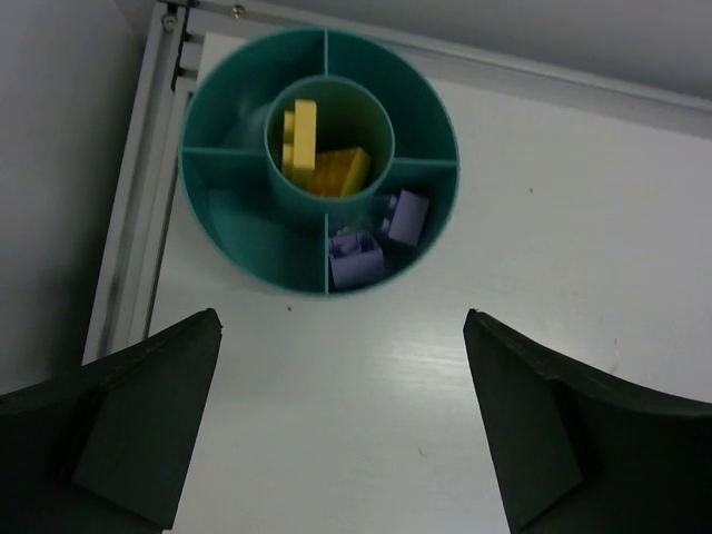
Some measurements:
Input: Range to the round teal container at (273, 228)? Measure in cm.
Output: I'd estimate 28.9 centimetres.
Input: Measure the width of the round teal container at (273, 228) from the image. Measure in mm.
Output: Around 148 millimetres, I'd say.
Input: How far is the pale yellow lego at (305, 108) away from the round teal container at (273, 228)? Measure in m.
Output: About 0.105 metres.
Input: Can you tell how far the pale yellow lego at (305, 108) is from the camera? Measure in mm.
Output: It's 201 millimetres away.
